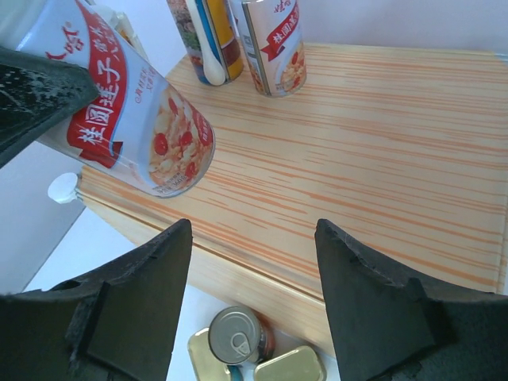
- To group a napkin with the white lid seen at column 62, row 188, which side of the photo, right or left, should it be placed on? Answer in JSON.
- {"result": "left"}
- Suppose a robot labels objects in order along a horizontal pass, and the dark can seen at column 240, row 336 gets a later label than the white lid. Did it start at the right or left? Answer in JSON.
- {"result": "left"}
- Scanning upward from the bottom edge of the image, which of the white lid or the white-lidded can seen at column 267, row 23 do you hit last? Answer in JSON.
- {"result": "the white-lidded can"}
